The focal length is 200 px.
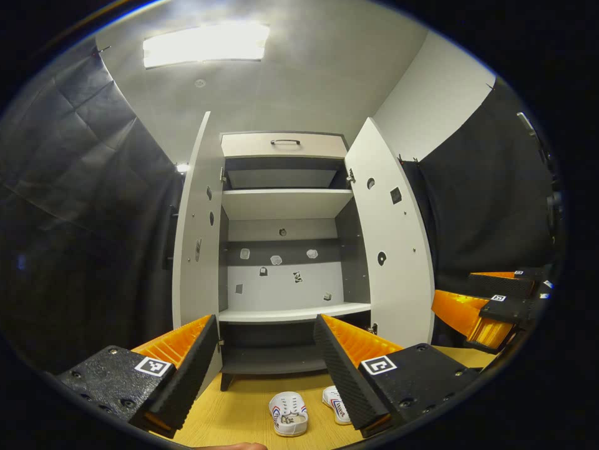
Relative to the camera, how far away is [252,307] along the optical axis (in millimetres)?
725

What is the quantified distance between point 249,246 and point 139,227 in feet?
1.75

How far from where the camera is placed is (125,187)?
59.6cm

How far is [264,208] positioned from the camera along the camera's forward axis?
2.462 feet

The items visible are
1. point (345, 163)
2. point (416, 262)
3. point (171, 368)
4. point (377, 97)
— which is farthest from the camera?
point (377, 97)

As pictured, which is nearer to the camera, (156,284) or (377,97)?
(156,284)

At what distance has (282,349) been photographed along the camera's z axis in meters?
0.61

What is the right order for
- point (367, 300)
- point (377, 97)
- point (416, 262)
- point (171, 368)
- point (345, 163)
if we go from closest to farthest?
point (171, 368) < point (416, 262) < point (367, 300) < point (345, 163) < point (377, 97)

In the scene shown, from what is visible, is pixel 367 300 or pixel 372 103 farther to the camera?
pixel 372 103

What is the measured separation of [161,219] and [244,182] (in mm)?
557

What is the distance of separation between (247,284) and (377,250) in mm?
522

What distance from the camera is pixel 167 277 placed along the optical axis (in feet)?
2.84

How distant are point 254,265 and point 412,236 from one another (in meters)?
0.61

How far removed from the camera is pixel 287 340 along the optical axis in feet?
2.18

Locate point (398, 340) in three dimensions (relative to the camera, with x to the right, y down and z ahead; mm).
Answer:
(243, 292, 348)

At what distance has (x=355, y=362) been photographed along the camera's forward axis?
0.08 meters

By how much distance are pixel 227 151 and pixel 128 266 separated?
66.4 centimetres

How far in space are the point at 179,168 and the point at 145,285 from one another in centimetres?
97.8

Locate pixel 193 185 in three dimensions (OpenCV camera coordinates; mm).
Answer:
(-205, -91, 347)

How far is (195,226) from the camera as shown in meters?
0.35

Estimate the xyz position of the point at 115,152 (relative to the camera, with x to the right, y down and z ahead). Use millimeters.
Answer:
(-741, -358, 508)

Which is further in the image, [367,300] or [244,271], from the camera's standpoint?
[244,271]

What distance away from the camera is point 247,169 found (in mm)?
748
